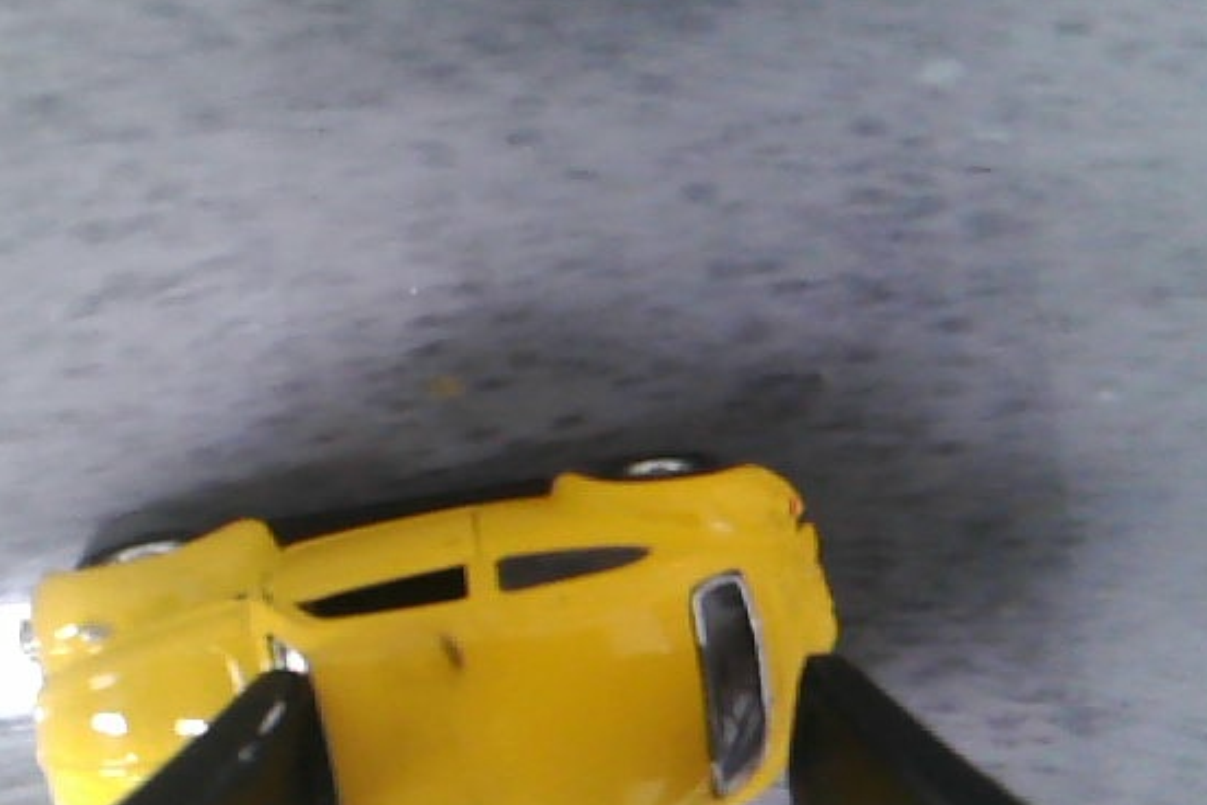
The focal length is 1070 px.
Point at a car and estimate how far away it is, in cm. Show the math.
Position in the image: (556, 670)
Edges: (39, 747), (833, 637)
Size in the image = √((833 − 39)² + (747 − 637)²) = 802 px
Real size ≈ 8.8 cm
Depth = focal length × real size ÷ size in the image = 1070 × 8.8 ÷ 802 = 11.7 cm
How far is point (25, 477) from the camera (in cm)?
14.2
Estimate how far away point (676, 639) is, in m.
0.111
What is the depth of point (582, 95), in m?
0.142
